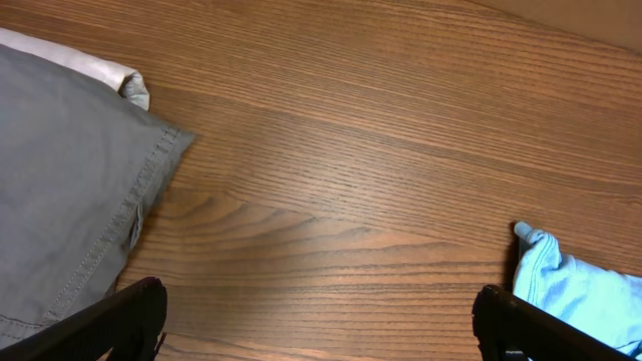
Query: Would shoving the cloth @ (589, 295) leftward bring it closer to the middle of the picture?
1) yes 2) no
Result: 1
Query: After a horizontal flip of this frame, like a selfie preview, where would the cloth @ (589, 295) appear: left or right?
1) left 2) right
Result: 1
